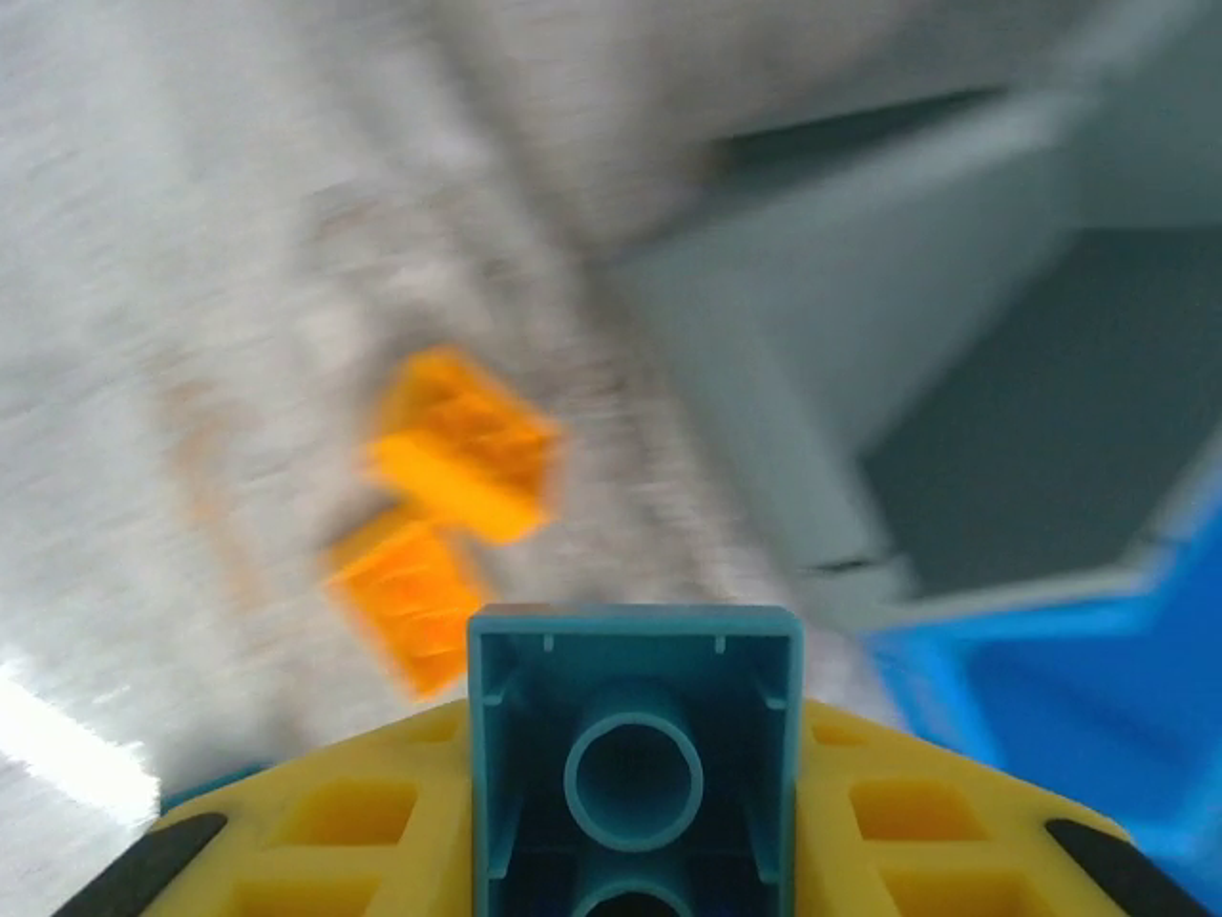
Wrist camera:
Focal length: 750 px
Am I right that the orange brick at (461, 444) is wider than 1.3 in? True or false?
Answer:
true
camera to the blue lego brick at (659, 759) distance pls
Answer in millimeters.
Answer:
~75 mm
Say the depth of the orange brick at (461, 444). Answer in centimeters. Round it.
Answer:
~19 cm
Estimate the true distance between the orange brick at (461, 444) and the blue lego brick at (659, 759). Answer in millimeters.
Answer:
~130 mm
